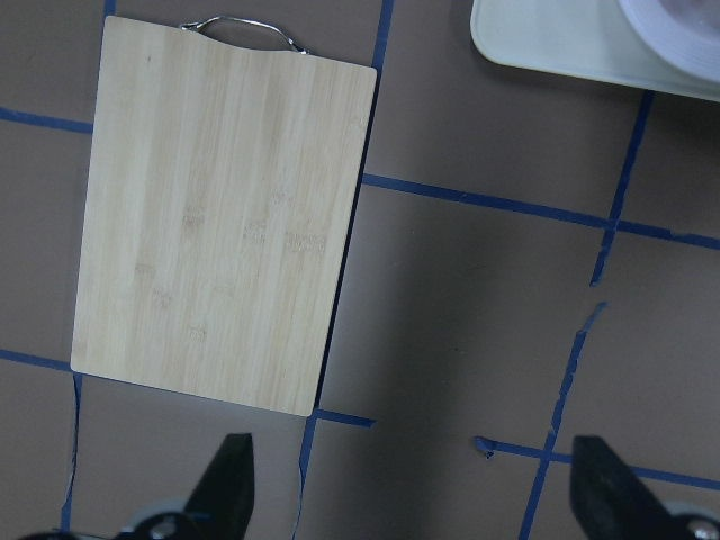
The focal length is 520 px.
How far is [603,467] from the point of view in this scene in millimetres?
128

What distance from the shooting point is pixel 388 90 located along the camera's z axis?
1.530ft

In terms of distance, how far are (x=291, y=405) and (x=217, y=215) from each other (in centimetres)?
19.9

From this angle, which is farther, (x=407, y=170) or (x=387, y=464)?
(x=387, y=464)

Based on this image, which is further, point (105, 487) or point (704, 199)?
point (105, 487)

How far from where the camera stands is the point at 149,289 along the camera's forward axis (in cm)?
49.9

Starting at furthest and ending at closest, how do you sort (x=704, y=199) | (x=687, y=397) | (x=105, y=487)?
(x=105, y=487), (x=687, y=397), (x=704, y=199)

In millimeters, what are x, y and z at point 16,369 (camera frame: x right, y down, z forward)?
(-356, 103, 529)

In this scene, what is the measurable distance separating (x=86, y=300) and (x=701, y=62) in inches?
23.80

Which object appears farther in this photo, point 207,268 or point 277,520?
point 277,520

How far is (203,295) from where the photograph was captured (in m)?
0.498

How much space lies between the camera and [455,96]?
46.5cm

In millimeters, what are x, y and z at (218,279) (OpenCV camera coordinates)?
(-139, 10, 495)

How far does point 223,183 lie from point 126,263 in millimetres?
123

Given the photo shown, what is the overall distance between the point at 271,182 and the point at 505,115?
0.220 meters

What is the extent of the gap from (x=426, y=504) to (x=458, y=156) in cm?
35.4

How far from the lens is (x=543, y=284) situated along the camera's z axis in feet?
1.611

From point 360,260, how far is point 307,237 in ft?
0.179

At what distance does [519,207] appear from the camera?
0.480 m

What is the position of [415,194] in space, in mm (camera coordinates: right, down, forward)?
(47, -70, 482)

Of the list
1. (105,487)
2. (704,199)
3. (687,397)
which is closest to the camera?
(704,199)

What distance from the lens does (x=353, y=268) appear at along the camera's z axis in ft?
1.631

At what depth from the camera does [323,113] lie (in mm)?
466
